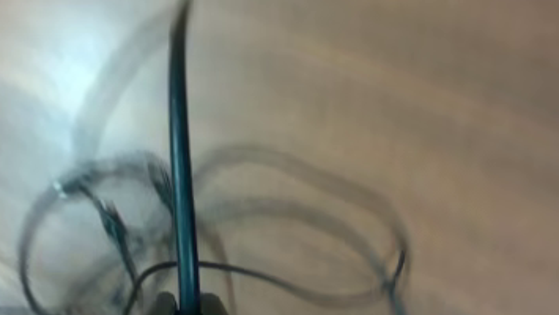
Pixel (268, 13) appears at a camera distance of 41.7 cm.
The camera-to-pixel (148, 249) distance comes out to 37.7 cm.
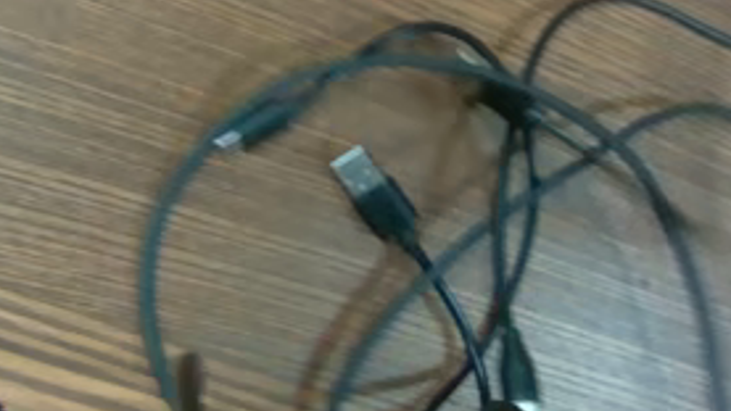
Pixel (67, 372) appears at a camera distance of 23.1 cm.
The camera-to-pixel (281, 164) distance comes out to 26.1 cm.
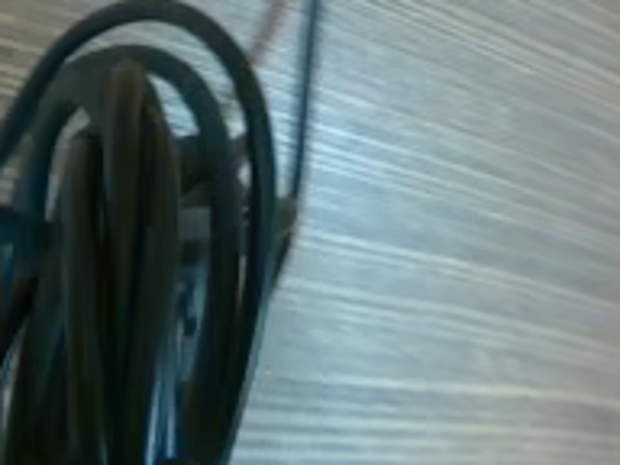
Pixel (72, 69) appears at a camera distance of 20.5 cm.
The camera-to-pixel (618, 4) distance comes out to 31.6 cm.
